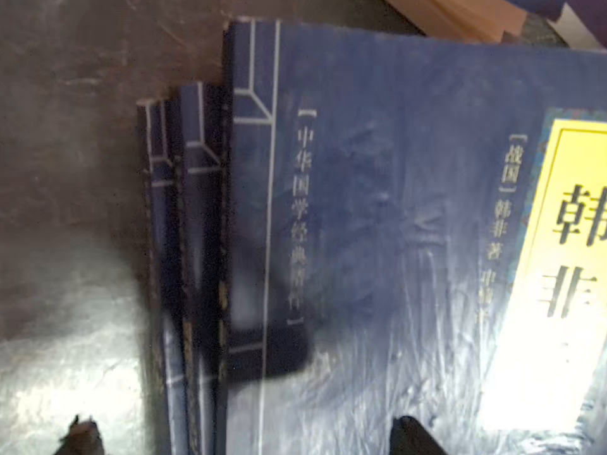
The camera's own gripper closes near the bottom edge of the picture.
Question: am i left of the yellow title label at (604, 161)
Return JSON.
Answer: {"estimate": true}

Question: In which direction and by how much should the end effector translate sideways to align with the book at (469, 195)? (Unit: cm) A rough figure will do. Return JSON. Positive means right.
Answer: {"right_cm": 6}

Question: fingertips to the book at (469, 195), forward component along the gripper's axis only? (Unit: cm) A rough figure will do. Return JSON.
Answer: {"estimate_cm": 4}

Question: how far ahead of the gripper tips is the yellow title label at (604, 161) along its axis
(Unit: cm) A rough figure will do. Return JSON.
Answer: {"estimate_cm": 5}

